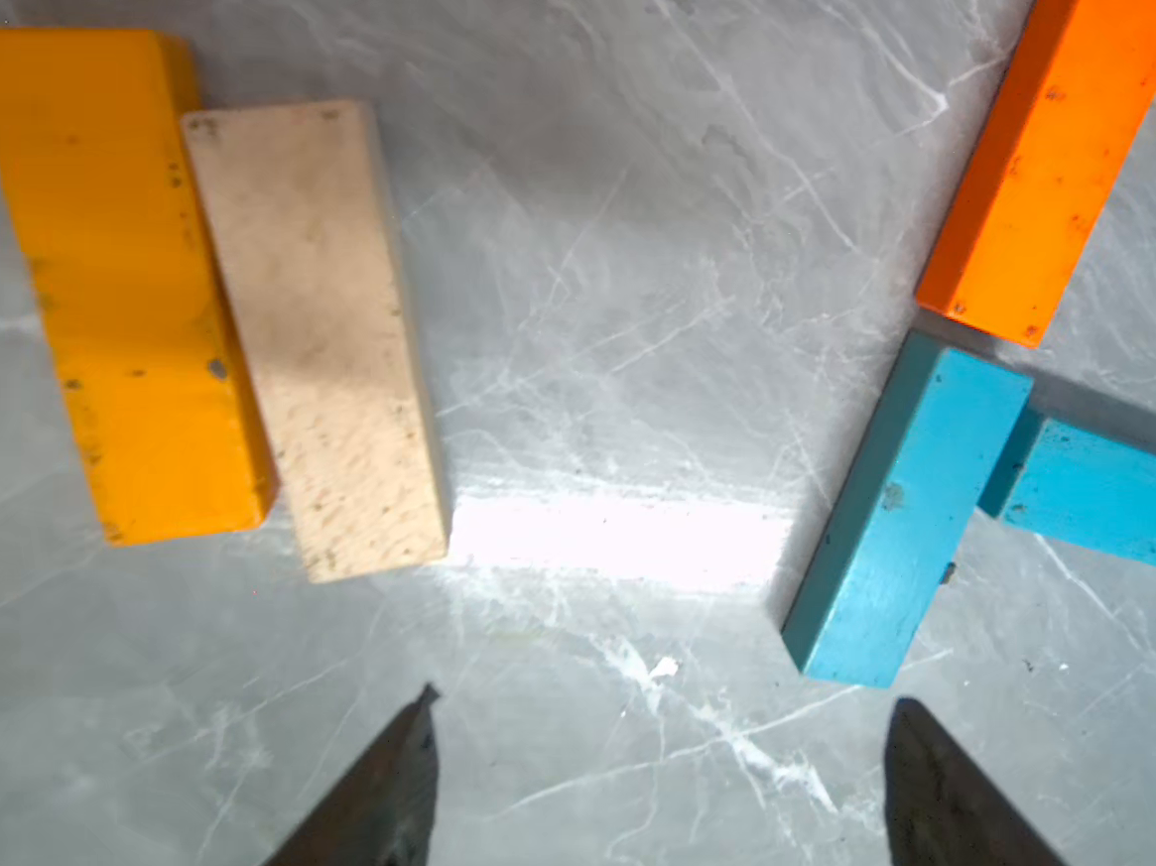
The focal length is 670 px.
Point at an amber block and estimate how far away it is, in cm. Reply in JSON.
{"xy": [118, 282], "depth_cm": 11.8}
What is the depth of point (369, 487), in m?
0.14
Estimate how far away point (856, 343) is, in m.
0.17
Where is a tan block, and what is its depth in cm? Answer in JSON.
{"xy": [319, 333], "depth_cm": 12.8}
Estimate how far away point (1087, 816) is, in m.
0.24
